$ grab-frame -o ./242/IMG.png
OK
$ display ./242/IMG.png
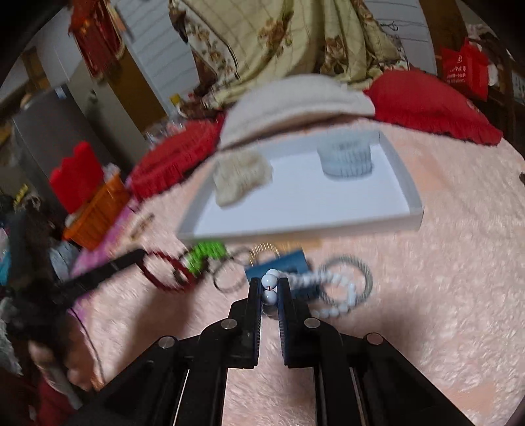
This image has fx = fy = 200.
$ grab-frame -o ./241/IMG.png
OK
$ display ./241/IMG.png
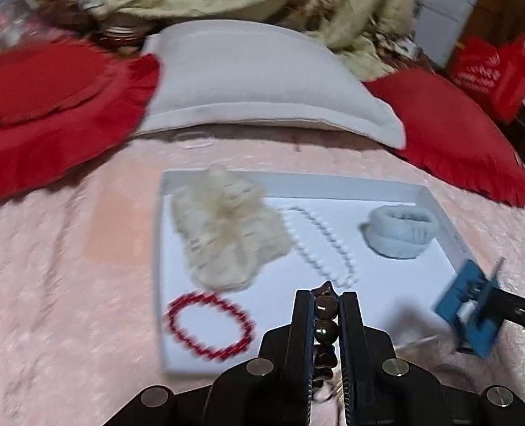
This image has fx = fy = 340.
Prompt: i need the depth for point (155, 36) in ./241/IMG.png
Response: 57.4 centimeters

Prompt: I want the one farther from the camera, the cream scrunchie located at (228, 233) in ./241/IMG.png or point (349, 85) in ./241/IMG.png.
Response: Point (349, 85) in ./241/IMG.png

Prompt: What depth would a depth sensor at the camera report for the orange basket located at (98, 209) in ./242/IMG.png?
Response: 50.4 centimeters

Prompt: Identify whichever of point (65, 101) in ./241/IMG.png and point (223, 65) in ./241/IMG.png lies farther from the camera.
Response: Point (223, 65) in ./241/IMG.png

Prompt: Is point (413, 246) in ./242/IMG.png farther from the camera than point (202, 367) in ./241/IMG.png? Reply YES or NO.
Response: NO

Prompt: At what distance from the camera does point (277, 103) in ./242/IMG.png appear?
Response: 40.1 centimeters

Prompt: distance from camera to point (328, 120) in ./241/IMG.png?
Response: 44.6 centimeters

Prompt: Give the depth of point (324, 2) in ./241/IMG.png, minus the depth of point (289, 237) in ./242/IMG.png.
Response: 59.0 centimeters

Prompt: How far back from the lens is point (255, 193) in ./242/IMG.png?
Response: 32.7 centimeters

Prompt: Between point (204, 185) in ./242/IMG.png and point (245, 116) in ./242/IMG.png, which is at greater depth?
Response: Point (245, 116) in ./242/IMG.png

